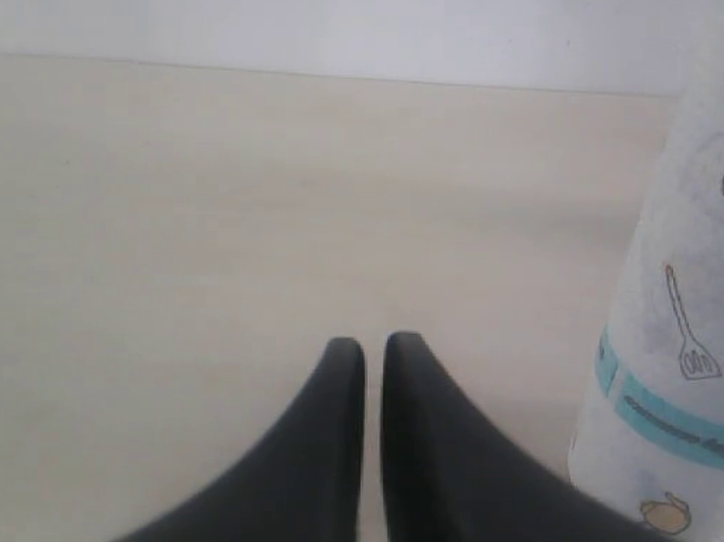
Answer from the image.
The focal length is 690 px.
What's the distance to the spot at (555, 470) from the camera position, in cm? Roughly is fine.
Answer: 32 cm
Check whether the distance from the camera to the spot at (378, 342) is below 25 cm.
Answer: no
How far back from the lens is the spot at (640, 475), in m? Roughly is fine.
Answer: 0.27 m
